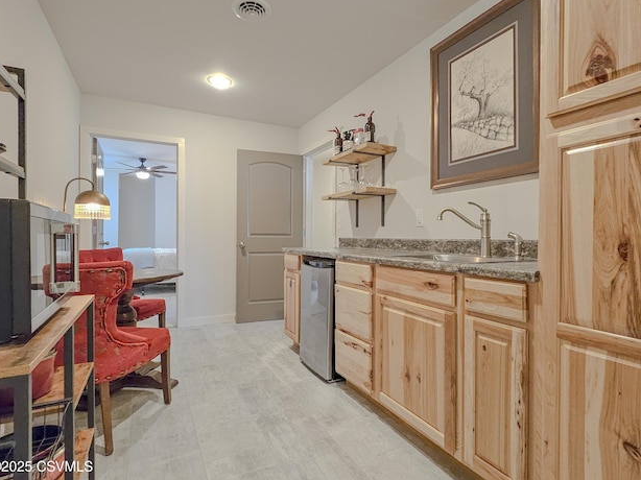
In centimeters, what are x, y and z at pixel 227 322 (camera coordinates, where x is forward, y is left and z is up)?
(400, 111, -99)

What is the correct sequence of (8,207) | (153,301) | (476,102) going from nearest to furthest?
(8,207), (476,102), (153,301)

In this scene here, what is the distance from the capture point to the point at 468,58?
202 cm

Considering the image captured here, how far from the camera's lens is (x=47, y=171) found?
7.70ft

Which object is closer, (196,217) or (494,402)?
(494,402)

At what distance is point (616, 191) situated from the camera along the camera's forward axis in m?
0.88

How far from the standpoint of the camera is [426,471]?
147 centimetres

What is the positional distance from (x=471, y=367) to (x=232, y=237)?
327cm

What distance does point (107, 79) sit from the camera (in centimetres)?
305

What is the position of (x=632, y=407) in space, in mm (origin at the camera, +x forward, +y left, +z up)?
(857, -804, -432)

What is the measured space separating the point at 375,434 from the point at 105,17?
3006 mm

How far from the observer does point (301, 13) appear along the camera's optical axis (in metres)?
2.11

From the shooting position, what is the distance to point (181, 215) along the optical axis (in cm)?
378

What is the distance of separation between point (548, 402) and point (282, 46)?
263 centimetres

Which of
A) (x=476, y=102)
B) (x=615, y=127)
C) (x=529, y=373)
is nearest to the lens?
(x=615, y=127)

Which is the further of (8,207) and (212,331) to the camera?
(212,331)

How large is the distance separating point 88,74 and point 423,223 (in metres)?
3.13

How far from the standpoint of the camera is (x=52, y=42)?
2347 mm

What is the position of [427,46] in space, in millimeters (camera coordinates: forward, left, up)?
(2348, -755, 1367)

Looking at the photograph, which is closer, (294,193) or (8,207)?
(8,207)

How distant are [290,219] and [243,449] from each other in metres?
2.92

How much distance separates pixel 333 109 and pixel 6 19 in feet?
8.50

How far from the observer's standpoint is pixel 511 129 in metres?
1.79
